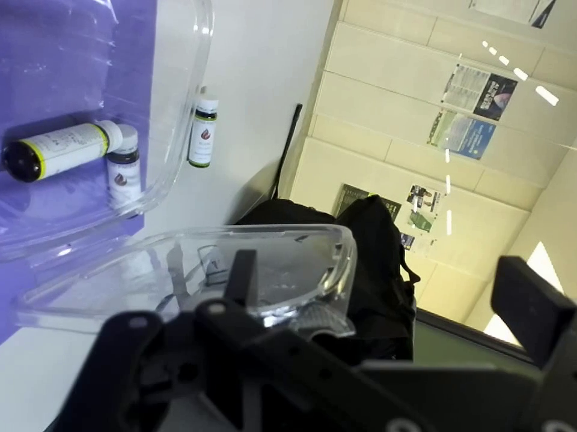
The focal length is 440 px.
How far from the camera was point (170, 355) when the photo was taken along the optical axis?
110 mm

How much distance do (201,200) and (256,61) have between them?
20.3 centimetres

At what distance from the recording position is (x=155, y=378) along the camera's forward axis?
4.21 inches

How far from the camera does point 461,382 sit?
91mm

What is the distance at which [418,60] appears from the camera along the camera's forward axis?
4.36 metres

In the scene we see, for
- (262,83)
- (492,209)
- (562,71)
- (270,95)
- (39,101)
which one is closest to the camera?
(39,101)

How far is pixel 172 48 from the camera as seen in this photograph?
0.38 m

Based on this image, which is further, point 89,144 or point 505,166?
point 505,166

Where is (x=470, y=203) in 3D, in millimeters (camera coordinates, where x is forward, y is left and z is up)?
(4679, -1947, 138)

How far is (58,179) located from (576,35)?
193.46 inches

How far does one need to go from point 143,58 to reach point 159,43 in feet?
0.08

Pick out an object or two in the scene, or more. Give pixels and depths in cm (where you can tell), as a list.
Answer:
- yellow-banded bottle (68,149): 26.6 cm
- lid (281,264)

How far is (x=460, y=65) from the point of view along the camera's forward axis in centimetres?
427.9

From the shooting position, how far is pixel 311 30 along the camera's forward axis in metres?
0.82

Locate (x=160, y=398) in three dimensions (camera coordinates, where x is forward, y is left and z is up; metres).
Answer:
(0.110, 0.032, -0.046)

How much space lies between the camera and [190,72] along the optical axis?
1.413ft

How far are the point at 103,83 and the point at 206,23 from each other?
154 millimetres

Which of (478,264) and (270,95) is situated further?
(478,264)
